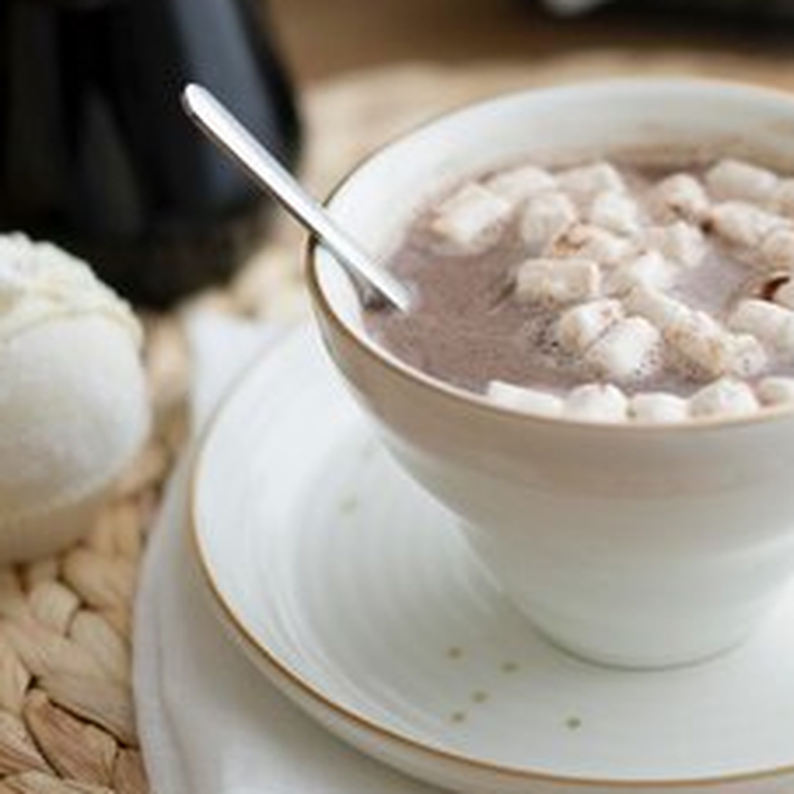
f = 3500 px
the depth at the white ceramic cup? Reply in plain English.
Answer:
It's roughly 53.4 cm from the lens.
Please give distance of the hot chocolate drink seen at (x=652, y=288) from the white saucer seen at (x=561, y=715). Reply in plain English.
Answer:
Straight line: 7.2 cm.
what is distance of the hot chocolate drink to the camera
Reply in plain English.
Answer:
That's 56.4 cm.
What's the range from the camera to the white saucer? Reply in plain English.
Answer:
Somewhere near 57.1 cm.
